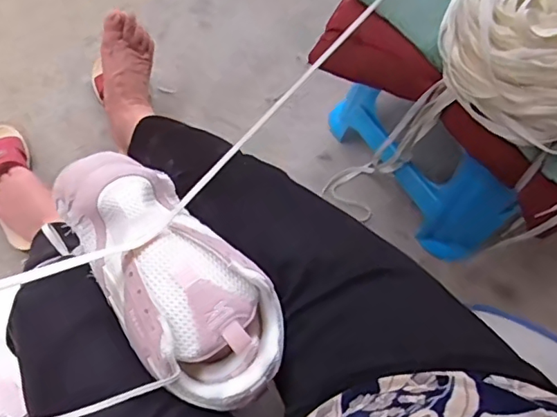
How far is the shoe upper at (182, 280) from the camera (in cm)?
43.3
